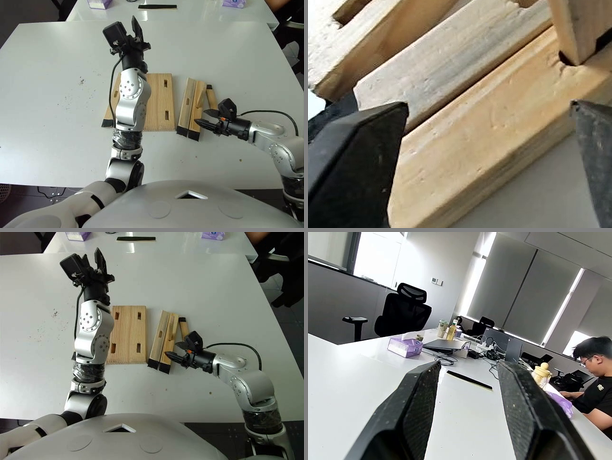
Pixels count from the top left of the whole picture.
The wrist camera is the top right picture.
Q1. If I'm looking through this camera, how far away is pixel column 440, row 75?
A1. 12.7 cm.

Q2. If I'm looking through this camera, how far away is pixel column 605, row 171?
A2. 7.0 cm.

Q3. If I'm looking through this camera, how far away is pixel column 368, row 224?
A3. 7.9 cm.

Q4. If I'm looking through this camera, how far away is pixel column 600, row 77?
A4. 10.3 cm.

Q5. If I'm looking through this camera, how far away is pixel column 379, row 8?
A5. 14.6 cm.

